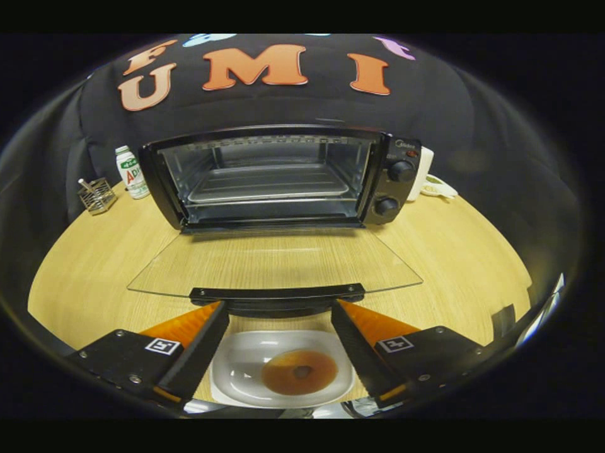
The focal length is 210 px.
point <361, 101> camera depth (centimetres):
62.5
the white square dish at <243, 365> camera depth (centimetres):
15.5
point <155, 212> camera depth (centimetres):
38.7
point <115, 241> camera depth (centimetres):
29.0
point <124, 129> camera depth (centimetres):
56.2
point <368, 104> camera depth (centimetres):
63.1
